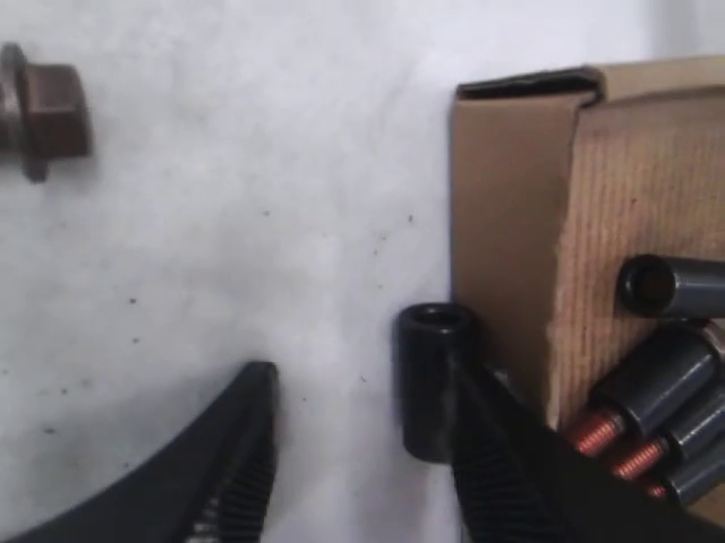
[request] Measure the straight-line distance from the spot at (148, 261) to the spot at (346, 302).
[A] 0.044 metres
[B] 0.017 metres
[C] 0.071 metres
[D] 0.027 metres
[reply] [A] 0.044 metres
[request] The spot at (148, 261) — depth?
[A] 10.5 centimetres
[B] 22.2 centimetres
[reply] [A] 10.5 centimetres
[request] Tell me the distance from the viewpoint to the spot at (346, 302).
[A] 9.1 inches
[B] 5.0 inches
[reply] [B] 5.0 inches
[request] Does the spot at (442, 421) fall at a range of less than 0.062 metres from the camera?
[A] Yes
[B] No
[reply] [B] No
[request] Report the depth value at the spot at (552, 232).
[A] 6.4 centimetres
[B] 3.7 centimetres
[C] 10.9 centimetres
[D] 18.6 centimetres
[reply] [C] 10.9 centimetres
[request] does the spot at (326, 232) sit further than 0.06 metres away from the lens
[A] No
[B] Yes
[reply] [B] Yes
